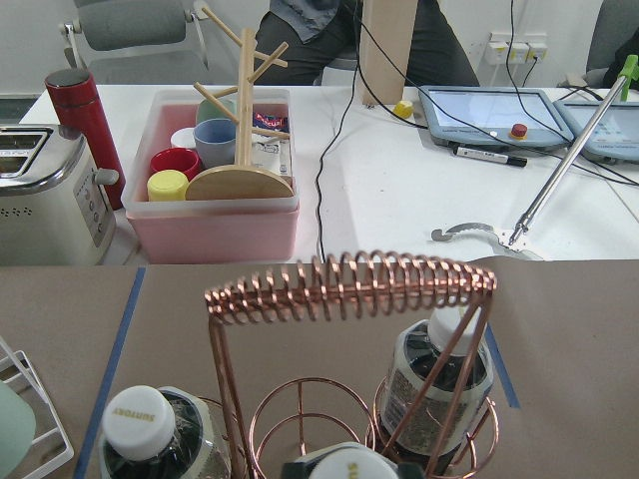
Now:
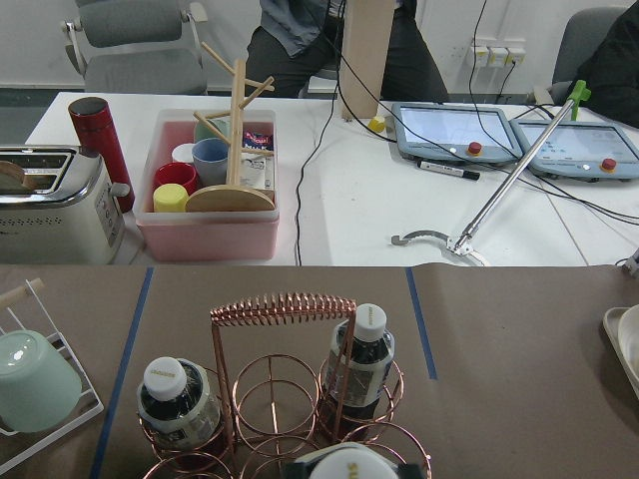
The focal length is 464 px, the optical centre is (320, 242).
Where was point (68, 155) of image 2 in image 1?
[43, 134]
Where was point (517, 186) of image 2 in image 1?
[571, 172]
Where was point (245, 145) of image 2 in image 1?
[255, 126]
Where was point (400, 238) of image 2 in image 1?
[443, 232]
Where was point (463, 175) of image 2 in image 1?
[508, 161]
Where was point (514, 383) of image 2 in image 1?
[622, 410]
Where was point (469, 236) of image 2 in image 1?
[525, 228]
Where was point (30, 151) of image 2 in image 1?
[0, 131]
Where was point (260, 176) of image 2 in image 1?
[274, 160]
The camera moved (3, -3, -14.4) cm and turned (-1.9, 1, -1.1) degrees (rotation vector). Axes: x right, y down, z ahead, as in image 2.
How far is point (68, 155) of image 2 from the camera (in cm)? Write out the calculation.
Match in image 1: (43, 134)
Lens distortion: small
Without the rotation = (43, 134) rotated by (1.9, -1, 1.1) degrees = (32, 111)
Disparity in y = 111 - 155 = -44 px
Pixels from centre = 111 - 242 = -131 px
Depth = (focal length * move down - pixels from centre * move ahead) / disparity = (464 * (-3) - (-131) * (-14.4)) / (-44) = (-1392 - 1886.4) / (-44) = -3278.4 / (-44) = 74.5 cm
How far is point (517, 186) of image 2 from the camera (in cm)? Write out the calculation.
Match in image 1: (571, 172)
Lens distortion: small
Without the rotation = (571, 172) rotated by (1.9, -1, 1.1) degrees = (563, 162)
Disparity in x = 563 - 517 = 46 px
Pixels from centre = 563 - 320 = 243 px
Depth = (focal length * move right - pixels from centre * move ahead) / disparity = (464 * 3 - 243 * (-14.4)) / 46 = (1392 - (-3499.2)) / 46 = 4891.2 / 46 = 106.3 cm
